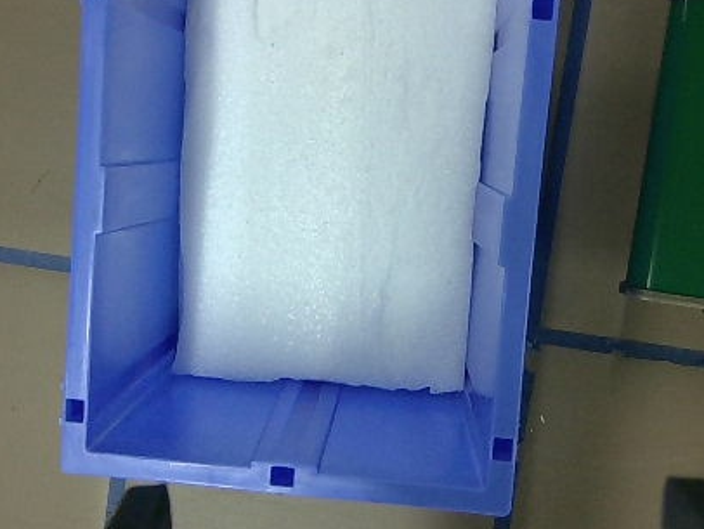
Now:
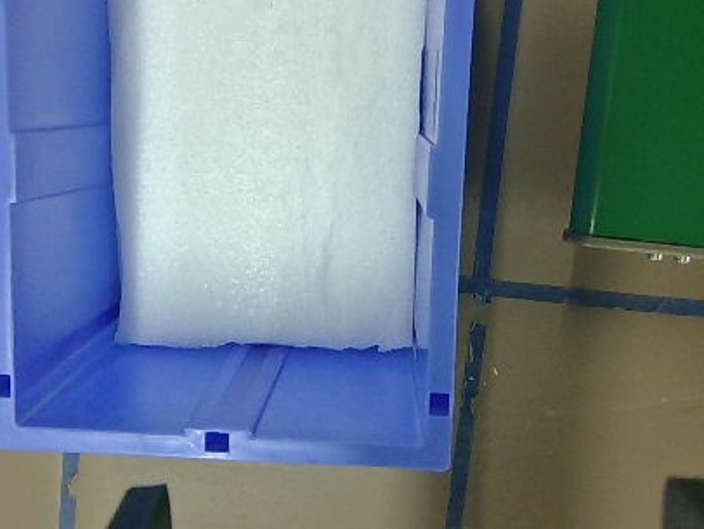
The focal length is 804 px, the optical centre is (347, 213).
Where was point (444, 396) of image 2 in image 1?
[507, 441]
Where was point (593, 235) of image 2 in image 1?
[650, 288]
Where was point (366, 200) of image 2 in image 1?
[425, 244]
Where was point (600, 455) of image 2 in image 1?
[643, 508]
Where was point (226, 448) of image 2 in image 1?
[290, 483]
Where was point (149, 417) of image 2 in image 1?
[214, 448]
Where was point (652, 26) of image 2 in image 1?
out of view
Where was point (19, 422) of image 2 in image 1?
[89, 447]
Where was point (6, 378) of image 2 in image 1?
[79, 404]
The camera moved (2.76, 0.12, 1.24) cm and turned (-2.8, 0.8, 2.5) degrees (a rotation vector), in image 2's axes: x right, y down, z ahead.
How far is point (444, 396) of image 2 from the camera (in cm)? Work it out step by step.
In image 1: (507, 441)
Lens distortion: small
Corrected for the turn = (507, 441) rotated by (2.8, -0.8, -2.5) degrees = (502, 392)
Parallax in x = 502 - 444 = 58 px
Pixels from centre = 502 - 347 = 155 px
Depth = (focal length × move right - pixels from centre × move ahead) / parallax = (804 × 2.76 - 155 × 1.24) / 58 = (2219.04 - 192.2) / 58 = 2026.84 / 58 = 34.9 cm
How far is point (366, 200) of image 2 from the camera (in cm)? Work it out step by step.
In image 1: (425, 244)
Lens distortion: small
Corrected for the turn = (425, 244) rotated by (2.8, -0.8, -2.5) degrees = (414, 202)
Parallax in x = 414 - 366 = 48 px
Pixels from centre = 414 - 347 = 67 px
Depth = (focal length × move right - pixels from centre × move ahead) / parallax = (804 × 2.76 - 67 × 1.24) / 48 = (2219.04 - 83.08) / 48 = 2135.96 / 48 = 44.5 cm
